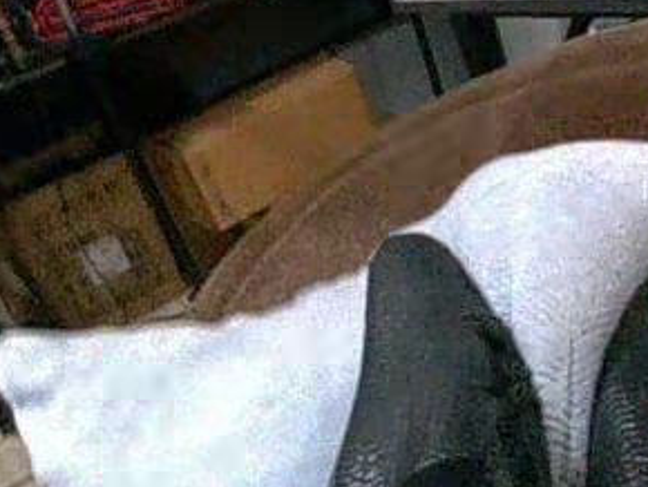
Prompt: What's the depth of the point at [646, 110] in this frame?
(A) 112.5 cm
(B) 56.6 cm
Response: B

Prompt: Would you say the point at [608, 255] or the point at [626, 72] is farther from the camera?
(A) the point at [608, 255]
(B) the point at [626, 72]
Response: B

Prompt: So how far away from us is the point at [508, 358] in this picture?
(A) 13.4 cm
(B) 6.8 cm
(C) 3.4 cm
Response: B

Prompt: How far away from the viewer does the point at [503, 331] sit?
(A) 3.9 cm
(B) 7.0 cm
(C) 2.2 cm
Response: B

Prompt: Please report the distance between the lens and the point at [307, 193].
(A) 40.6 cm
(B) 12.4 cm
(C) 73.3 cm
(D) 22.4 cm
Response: C

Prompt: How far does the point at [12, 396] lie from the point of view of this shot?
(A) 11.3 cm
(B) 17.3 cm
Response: B

